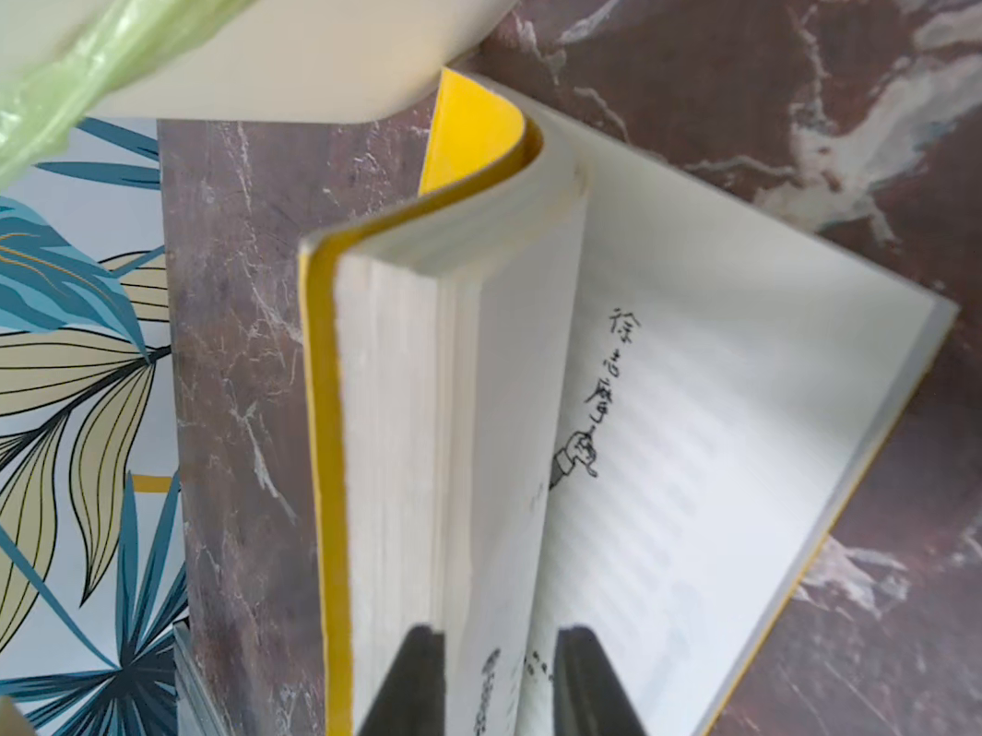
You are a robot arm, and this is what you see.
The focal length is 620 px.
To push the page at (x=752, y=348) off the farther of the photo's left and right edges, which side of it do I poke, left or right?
right
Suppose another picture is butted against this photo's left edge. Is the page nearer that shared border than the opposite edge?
no
